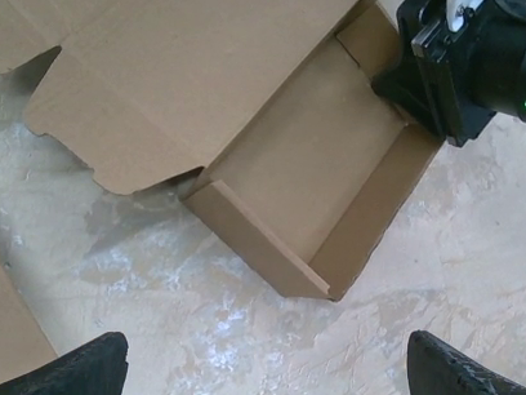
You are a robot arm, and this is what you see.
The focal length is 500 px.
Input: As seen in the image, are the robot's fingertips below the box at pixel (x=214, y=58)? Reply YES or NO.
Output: YES
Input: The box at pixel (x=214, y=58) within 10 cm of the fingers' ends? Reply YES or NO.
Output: NO
